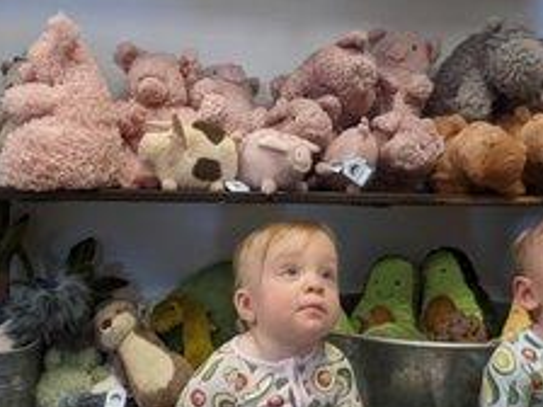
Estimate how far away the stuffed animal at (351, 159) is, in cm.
120.3
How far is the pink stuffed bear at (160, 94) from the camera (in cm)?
126.4
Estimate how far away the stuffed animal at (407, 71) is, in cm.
131.9
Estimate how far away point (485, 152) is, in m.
1.181
